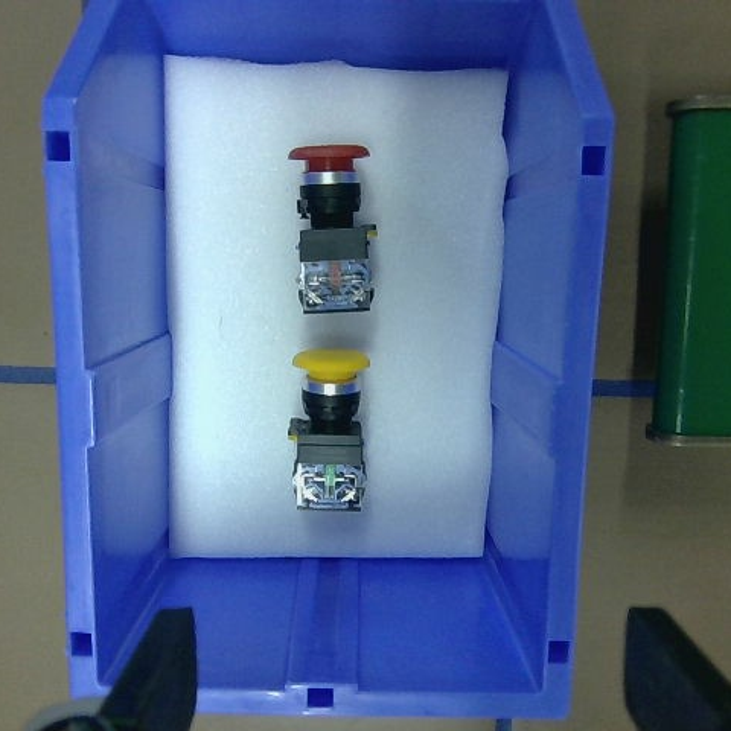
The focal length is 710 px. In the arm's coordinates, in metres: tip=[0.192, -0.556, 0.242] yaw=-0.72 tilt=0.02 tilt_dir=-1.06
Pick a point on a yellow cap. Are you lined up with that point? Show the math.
Yellow cap: at (329, 366)
Spot straight below the gripper: (379, 427)
Offset right in the image ≈ -0.025 m
Offset up in the image ≈ 0.038 m
Image right, in the arm's axes = (cos(yaw), sin(yaw)) = (cos(-0.72), sin(-0.72)) = (0.752, -0.659)
Image up, in the arm's axes = (-sin(yaw), cos(yaw)) = (0.659, 0.752)
Move = offset right × image right + offset up × image up = -0.025 × (0.752, -0.659) + 0.038 × (0.659, 0.752) = (0.006, 0.045) m
Target = tip + move = (0.192, -0.556) + (0.006, 0.045) = (0.198, -0.511) m
Distance to move = √(0.006² + 0.045²) = 0.045 m
Lined up (within 0.02 m)? 0.045 ≥ 0.02, so no
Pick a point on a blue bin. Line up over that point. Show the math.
Blue bin: at (302, 635)
Spot straight below the gripper: (379, 427)
Offset right in the image ≈ -0.039 m
Offset up in the image ≈ -0.081 m
Image right, in the arm's axes = (cos(yaw), sin(yaw)) = (cos(-0.72), sin(-0.72)) = (0.752, -0.659)
Image up, in the arm's axes = (-sin(yaw), cos(yaw)) = (0.659, 0.752)
Move = offset right × image right + offset up × image up = -0.039 × (0.752, -0.659) + (-0.081) × (0.659, 0.752) = (-0.083, -0.035) m
Target = tip + move = (0.192, -0.556) + (-0.083, -0.035) = (0.109, -0.591) m
Distance to move = √((-0.083)² + (-0.035)²) = 0.090 m
Already lined up (within 0.02 m)? 0.090 ≥ 0.02, so no
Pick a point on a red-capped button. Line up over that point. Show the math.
Red-capped button: at (325, 159)
Spot straight below the gripper: (379, 427)
Offset right in the image ≈ -0.025 m
Offset up in the image ≈ 0.133 m
Image right, in the arm's axes = (cos(yaw), sin(yaw)) = (cos(-0.72), sin(-0.72)) = (0.752, -0.659)
Image up, in the arm's axes = (-sin(yaw), cos(yaw)) = (0.659, 0.752)
Move = offset right × image right + offset up × image up = -0.025 × (0.752, -0.659) + 0.133 × (0.659, 0.752) = (0.069, 0.116) m
Target = tip + move = (0.192, -0.556) + (0.069, 0.116) = (0.261, -0.440) m
Distance to move = √(0.069² + 0.116²) = 0.135 m
Already lined up (within 0.02 m)? 0.135 ≥ 0.02, so no
